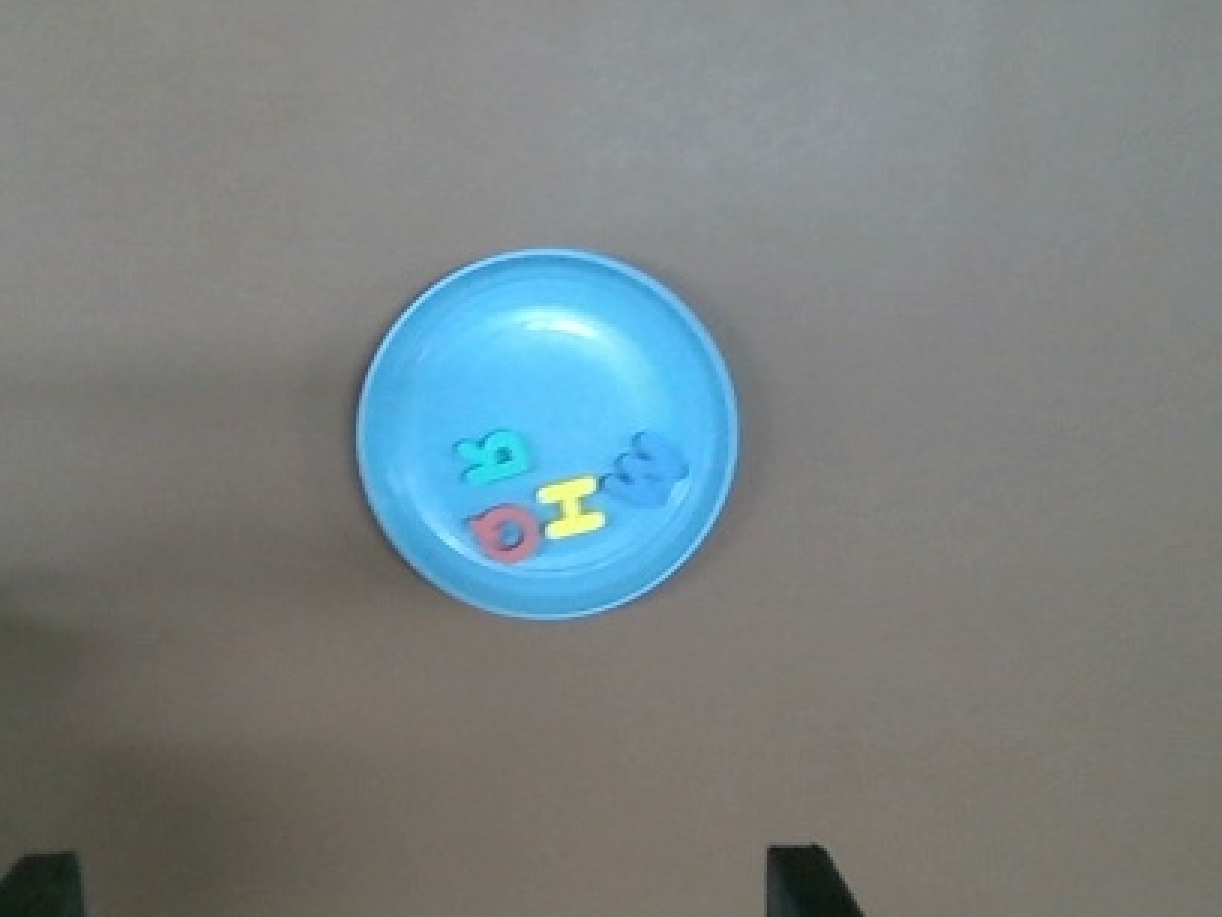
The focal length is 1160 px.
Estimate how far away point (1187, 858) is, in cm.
66.5
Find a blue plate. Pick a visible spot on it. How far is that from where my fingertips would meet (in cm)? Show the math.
Where the fingertips would meet: at (426, 864), depth ≈ 16.4 cm
Blue plate: at (546, 409), depth ≈ 62.2 cm
Ahead = object depth - fingertip depth = 62.2 - 16.4 = 45.8 cm
Right of the fingertips ≈ 3.4 cm
Down from the fingertips ≈ -7.7 cm
Total distance = √(ahead² + right² + down²) = √(45.8² + 3.4² + (-7.7)²) = 46.6 cm
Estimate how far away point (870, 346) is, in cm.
61.7
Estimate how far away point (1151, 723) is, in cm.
65.1
